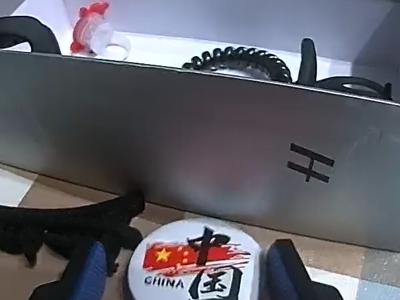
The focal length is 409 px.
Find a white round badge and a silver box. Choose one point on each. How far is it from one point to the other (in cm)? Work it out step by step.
White round badge: pixel (196, 272), depth ≈ 11.6 cm
Silver box: pixel (176, 120), depth ≈ 10.8 cm
Gap in the image plane ≈ 4.4 cm
Depth gap = 11.6 - 10.8 = 0.8 cm
Distance = √(gap in the image plane² + depth gap²) = √(4.4² + 0.8²) = 4.5 cm
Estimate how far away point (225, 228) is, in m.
0.128
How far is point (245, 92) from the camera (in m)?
0.092
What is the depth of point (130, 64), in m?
0.098
